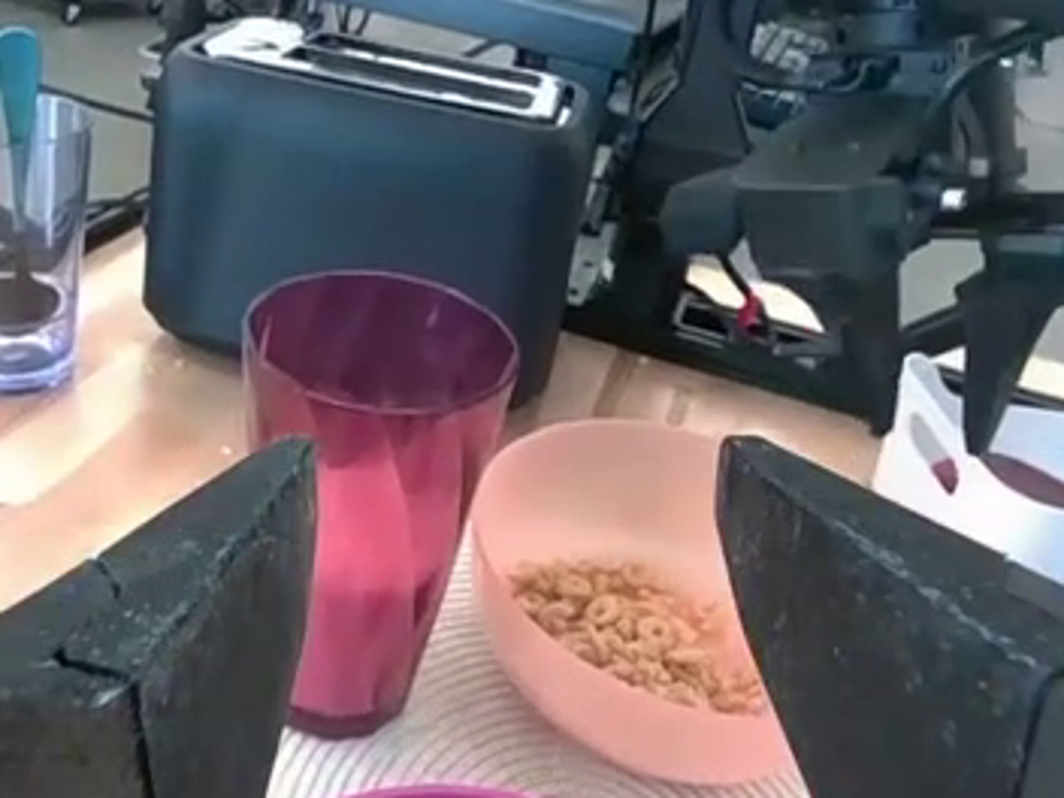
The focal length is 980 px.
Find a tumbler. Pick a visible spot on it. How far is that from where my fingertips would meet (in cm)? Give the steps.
Where the fingertips would meet: at (523, 476), depth ≈ 11.0 cm
Tumbler: at (379, 358), depth ≈ 36.5 cm
Ahead = object depth - fingertip depth = 36.5 - 11.0 = 25.5 cm
Right of the fingertips ≈ -3.0 cm
Down from the fingertips ≈ 0.1 cm
Distance = sqrt(ahead^2 + right^2 + down^2) = sqrt(25.5^2 + (-3.0)^2 + 0.1^2) = 25.7 cm
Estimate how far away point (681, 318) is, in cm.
68.3
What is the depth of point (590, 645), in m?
0.387
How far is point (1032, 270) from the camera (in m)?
0.313
